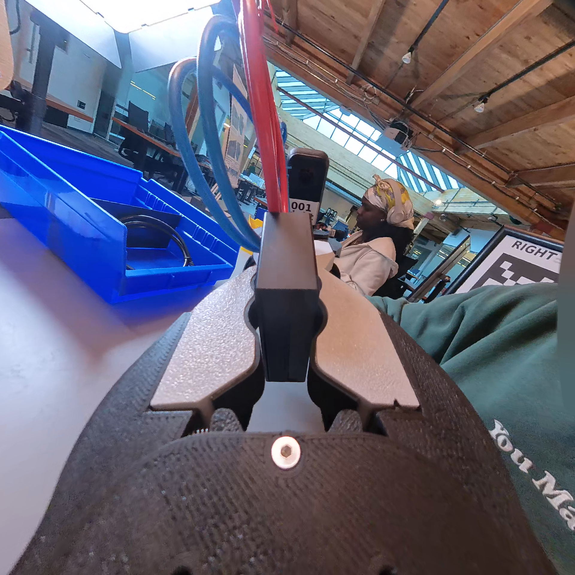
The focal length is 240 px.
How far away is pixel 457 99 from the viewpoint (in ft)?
11.91

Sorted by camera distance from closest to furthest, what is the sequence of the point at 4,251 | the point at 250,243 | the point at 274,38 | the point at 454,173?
the point at 250,243
the point at 4,251
the point at 274,38
the point at 454,173

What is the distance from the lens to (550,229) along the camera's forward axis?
4763 millimetres

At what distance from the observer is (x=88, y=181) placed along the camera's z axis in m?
0.43

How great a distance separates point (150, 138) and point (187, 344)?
3.45m

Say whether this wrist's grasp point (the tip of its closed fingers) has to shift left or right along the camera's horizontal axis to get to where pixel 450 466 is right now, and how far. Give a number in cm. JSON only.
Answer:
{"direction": "right", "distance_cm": 3.5}

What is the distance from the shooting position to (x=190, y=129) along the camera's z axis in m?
4.44

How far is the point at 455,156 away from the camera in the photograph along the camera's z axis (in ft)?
14.44

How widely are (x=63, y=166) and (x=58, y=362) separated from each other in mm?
361

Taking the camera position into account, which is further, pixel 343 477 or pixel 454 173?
pixel 454 173

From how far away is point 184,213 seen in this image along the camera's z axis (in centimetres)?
46.8

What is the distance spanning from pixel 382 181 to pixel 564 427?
3.869 ft

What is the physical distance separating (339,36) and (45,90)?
479.8 cm

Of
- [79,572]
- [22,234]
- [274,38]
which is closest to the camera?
[79,572]

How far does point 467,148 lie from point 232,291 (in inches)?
230.38

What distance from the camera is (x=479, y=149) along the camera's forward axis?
429.5cm

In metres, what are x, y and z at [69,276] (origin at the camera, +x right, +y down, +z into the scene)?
(-0.262, -0.013, 0.289)

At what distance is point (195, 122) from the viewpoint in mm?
4503

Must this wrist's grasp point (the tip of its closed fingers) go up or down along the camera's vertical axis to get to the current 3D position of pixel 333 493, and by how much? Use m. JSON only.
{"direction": "down", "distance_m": 0.047}

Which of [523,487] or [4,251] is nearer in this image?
[523,487]

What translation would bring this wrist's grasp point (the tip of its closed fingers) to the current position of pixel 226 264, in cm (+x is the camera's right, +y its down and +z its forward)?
(-10.8, -3.1, 28.1)

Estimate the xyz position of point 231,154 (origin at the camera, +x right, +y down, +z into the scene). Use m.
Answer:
(-0.254, -0.610, 1.102)

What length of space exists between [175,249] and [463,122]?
5.44 metres

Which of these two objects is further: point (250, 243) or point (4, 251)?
point (4, 251)

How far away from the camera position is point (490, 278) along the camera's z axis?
684mm

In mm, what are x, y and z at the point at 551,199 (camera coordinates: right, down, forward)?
(4870, -1618, 4456)

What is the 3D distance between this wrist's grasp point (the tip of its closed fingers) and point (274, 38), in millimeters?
5655
